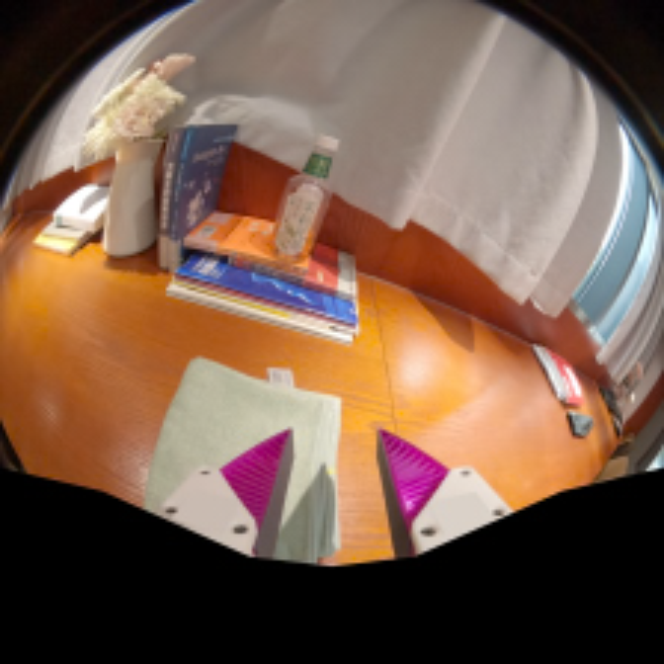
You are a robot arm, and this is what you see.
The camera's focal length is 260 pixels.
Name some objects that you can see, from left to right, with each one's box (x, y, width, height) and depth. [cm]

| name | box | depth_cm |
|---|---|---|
| light green cloth | [145, 359, 196, 204] | 24.0 |
| blue book | [163, 124, 74, 146] | 26.1 |
| blue book | [175, 252, 184, 74] | 35.9 |
| orange book | [184, 213, 127, 60] | 40.9 |
| glass bottle | [273, 136, 65, 128] | 32.7 |

